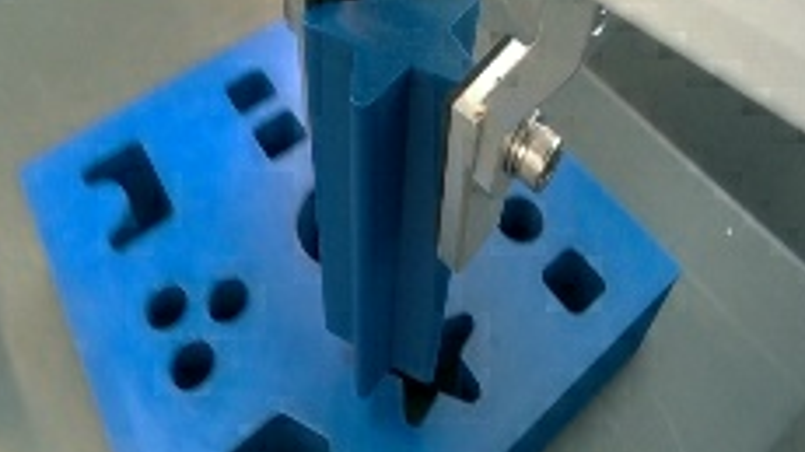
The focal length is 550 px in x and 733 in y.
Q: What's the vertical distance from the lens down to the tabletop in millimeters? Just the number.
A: 247
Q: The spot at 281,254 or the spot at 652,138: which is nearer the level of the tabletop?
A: spot at 652,138
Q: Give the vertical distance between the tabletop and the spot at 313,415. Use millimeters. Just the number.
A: 49
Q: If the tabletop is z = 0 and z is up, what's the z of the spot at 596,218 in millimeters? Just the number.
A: 49
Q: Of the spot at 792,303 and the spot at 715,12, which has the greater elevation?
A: spot at 715,12
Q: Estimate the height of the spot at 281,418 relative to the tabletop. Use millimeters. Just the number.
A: 45
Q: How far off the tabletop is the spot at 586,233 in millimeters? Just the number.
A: 48
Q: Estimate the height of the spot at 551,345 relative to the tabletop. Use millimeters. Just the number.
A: 49
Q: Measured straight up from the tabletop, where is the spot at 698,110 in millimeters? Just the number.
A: 23
